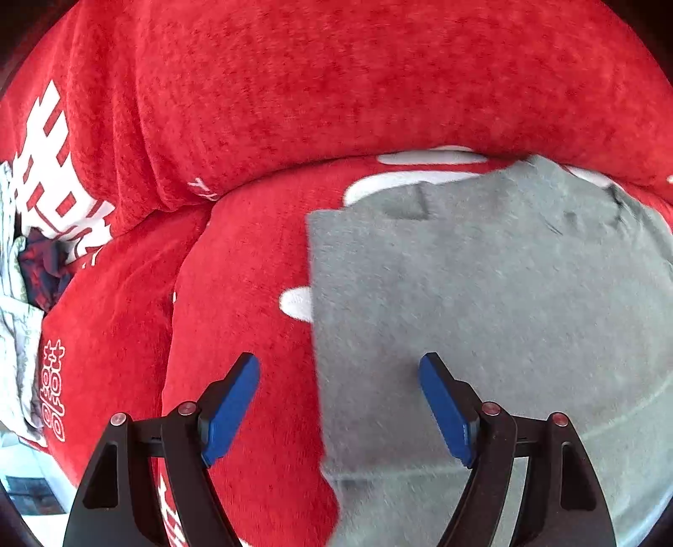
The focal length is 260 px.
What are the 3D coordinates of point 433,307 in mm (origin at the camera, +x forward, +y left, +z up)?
(143, -56, -12)

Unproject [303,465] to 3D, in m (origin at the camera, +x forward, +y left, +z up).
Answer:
(0.131, 0.021, -0.109)

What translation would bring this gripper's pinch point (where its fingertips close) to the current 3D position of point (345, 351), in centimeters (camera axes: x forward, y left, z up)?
(1.4, -0.4, -0.2)

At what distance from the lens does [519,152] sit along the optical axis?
16.8cm

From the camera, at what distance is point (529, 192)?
0.153 meters

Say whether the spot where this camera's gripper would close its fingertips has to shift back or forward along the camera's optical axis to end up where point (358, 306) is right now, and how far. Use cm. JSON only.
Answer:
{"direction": "forward", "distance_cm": 2.5}

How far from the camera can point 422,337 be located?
0.455 feet

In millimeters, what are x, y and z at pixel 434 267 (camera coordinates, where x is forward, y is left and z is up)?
(152, -59, 12)

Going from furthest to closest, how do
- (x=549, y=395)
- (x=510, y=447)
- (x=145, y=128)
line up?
(x=145, y=128), (x=549, y=395), (x=510, y=447)

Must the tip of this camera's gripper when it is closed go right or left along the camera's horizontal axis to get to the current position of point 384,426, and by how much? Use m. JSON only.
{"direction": "right", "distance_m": 0.024}

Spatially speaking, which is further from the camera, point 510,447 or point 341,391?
point 341,391

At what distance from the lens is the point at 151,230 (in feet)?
0.834

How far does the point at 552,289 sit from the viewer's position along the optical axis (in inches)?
4.98

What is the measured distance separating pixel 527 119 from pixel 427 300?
164mm

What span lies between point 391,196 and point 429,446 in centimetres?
16.7

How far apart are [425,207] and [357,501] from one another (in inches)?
7.56

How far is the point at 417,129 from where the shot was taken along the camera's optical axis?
16.8 centimetres

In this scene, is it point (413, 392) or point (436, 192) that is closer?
point (413, 392)

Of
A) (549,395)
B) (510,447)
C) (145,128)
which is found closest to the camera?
(510,447)

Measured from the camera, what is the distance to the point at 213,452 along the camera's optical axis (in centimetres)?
6.3

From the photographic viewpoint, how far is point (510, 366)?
118 mm

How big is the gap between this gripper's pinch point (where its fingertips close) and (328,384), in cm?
2.1

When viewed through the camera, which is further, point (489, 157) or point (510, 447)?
point (489, 157)

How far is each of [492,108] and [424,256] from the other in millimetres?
126

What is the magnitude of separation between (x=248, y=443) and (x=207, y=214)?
0.249 meters

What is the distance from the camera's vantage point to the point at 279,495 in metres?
0.125

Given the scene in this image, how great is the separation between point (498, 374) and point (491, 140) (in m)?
0.181
